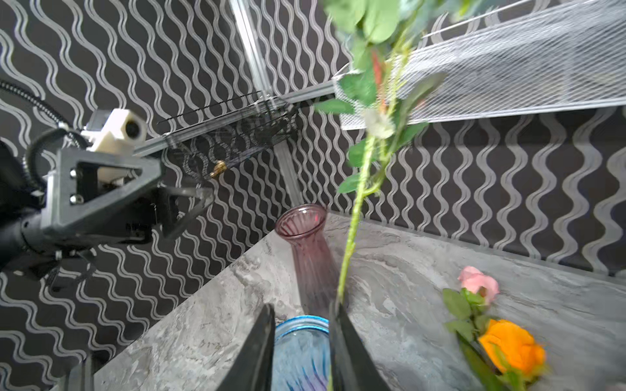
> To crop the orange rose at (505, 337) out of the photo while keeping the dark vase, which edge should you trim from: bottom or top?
Bottom.
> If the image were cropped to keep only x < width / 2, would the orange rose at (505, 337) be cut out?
Yes.
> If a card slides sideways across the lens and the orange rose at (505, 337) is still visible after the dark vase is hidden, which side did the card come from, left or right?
Left.
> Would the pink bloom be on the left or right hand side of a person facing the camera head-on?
Left.
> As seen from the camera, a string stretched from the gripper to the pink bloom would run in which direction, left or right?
Right.
